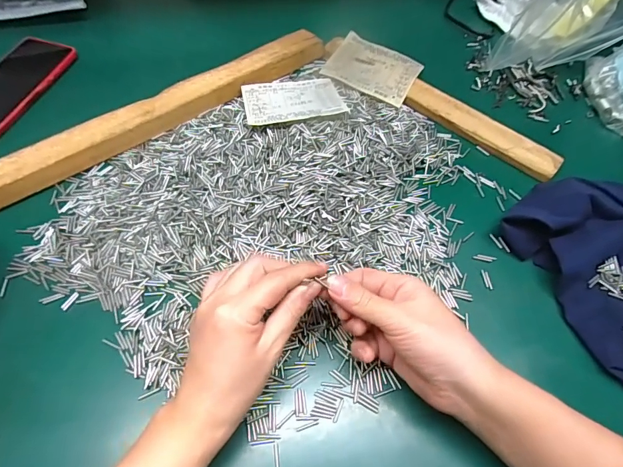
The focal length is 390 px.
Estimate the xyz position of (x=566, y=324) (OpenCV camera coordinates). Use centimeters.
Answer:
(22.2, 7.9, 33.9)

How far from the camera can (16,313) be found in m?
0.333

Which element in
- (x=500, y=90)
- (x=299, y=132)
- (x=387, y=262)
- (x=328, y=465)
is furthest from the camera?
(x=500, y=90)

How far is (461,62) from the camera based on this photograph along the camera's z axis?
52.5 cm

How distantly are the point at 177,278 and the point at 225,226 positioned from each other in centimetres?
6.5

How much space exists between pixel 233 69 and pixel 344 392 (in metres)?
0.380

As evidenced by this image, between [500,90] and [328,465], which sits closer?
[328,465]

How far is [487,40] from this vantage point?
54.6 centimetres

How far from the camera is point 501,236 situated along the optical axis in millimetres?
379

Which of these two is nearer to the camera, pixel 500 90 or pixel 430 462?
pixel 430 462

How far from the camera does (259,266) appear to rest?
274 mm

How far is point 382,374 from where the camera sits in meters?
0.317

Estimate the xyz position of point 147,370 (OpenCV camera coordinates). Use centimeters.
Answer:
(-13.1, 10.9, 31.2)

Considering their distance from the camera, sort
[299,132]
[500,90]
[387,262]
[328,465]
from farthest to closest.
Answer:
[500,90], [299,132], [387,262], [328,465]

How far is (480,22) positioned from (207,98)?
16.10 inches

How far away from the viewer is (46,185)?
0.398 meters

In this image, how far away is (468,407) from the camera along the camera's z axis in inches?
9.89

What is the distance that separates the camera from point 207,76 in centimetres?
46.4

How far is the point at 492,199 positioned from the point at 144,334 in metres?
0.363

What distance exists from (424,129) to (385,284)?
0.240m

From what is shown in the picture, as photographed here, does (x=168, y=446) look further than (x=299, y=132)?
No

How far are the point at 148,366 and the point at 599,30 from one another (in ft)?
2.017

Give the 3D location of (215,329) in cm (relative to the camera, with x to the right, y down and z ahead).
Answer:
(-5.9, 5.9, 24.0)
